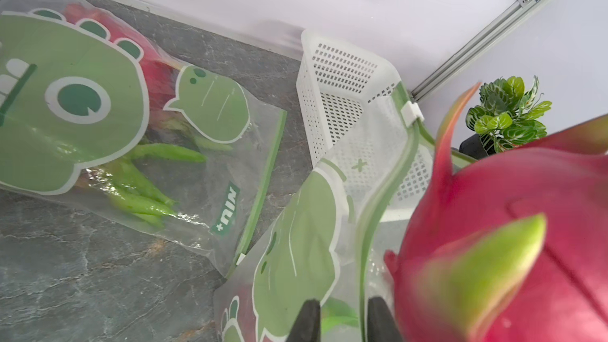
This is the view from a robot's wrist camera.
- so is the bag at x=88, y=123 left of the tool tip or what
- yes
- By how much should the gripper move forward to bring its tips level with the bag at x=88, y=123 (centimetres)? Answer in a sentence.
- The fingertips would draw level with the bag at x=88, y=123 after a forward move of 18.3 cm.
